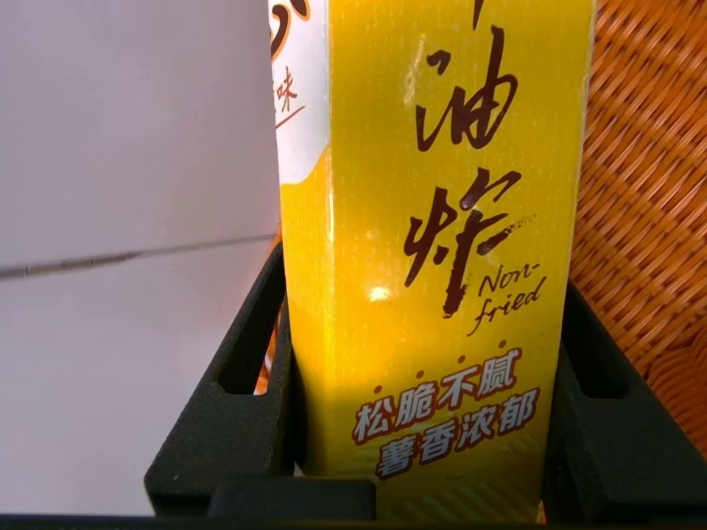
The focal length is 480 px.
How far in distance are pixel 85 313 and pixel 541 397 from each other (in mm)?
187

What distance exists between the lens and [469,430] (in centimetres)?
8.5

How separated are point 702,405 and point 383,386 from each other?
0.482 feet

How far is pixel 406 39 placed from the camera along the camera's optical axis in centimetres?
6.5

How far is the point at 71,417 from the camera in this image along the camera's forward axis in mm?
241

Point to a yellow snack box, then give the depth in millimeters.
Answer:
(429,244), 74 millimeters

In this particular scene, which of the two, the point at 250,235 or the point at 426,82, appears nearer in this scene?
the point at 426,82

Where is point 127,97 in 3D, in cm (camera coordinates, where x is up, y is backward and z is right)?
(5.4, -15.5, -7.3)

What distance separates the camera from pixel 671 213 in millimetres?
192

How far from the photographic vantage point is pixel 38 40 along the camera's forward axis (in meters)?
0.130

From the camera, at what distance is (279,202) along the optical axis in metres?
0.230

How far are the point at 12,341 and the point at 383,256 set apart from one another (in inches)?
7.24

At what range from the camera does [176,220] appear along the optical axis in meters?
0.200

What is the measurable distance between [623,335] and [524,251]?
6.37 inches

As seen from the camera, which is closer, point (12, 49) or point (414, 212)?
point (414, 212)

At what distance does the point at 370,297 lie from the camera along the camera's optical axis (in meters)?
0.074

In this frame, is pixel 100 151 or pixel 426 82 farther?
pixel 100 151

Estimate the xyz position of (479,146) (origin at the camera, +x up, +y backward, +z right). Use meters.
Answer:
(0.018, -0.072, 0.019)
